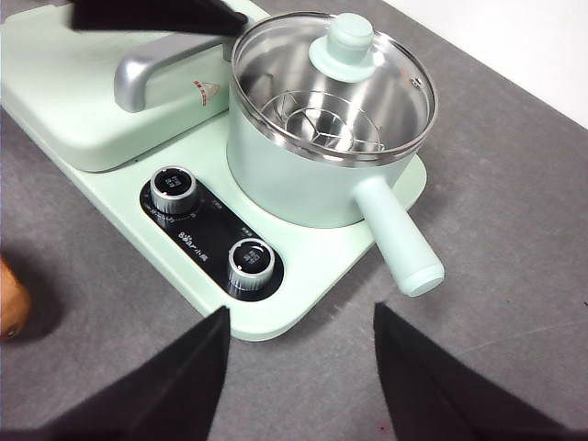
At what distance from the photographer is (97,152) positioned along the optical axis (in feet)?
1.023

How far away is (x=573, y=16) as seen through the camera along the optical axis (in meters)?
0.536

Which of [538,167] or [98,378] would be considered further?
[538,167]

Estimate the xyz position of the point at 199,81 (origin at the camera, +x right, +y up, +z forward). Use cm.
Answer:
(-8.7, 11.8, 35.6)

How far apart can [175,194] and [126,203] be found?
0.041m

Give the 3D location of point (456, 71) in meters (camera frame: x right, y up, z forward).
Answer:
(0.228, 0.218, 0.613)

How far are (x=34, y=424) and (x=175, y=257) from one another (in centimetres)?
14.2

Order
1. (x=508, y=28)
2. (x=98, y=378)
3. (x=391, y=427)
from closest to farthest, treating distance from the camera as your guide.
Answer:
(x=98, y=378), (x=391, y=427), (x=508, y=28)

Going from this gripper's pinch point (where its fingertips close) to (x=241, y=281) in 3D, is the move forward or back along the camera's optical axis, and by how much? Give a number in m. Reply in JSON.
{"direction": "forward", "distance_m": 0.169}

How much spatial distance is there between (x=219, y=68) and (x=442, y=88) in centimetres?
35.0

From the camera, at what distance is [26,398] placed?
11.17 inches

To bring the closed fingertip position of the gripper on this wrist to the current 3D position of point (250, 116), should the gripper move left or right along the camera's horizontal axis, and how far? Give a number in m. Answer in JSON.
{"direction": "left", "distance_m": 0.036}

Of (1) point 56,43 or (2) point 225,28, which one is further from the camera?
(1) point 56,43

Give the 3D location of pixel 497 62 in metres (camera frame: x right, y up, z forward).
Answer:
(0.297, 0.239, 0.632)

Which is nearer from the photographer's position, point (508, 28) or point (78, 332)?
point (78, 332)

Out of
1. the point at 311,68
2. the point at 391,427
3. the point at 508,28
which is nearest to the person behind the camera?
the point at 391,427

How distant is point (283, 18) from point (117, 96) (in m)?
0.142

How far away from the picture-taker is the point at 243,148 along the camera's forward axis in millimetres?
314

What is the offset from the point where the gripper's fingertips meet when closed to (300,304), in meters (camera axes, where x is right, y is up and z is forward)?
(-0.001, -0.033, 0.179)

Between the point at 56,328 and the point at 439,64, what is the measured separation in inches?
22.89

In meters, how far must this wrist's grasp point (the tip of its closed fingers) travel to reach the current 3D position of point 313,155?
0.168

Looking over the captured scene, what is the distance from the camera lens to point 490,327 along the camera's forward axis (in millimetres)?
386

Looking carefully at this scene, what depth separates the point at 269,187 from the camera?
0.318m

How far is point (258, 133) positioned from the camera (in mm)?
288

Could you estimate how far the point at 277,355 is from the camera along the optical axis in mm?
334

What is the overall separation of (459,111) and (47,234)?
502mm

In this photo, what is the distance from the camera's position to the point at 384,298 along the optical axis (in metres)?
0.382
